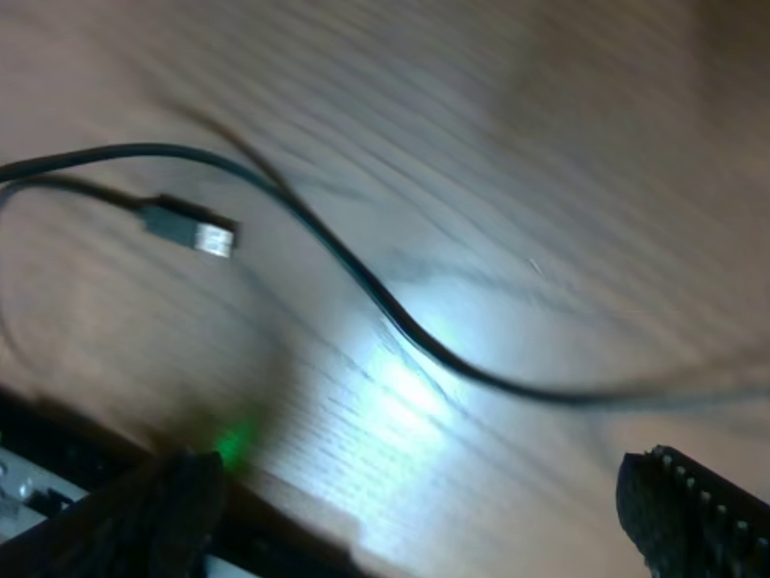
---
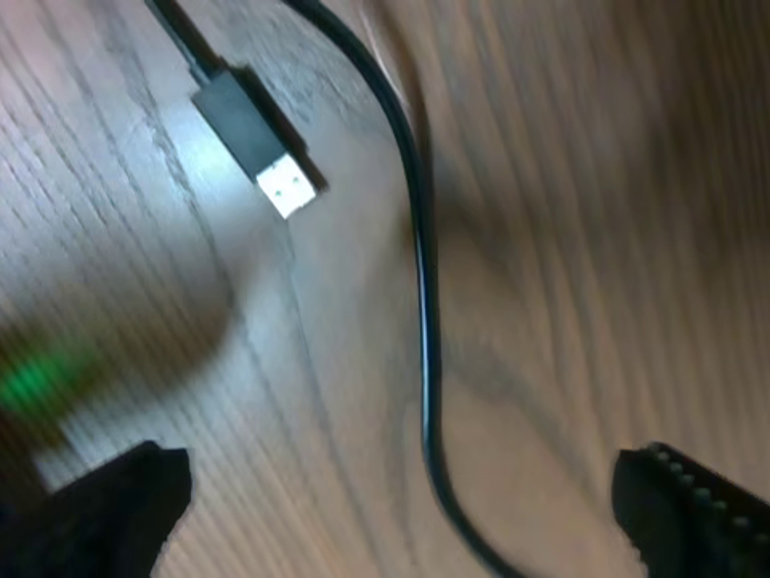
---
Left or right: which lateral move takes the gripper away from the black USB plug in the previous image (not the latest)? right
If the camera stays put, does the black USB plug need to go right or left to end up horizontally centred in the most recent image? right
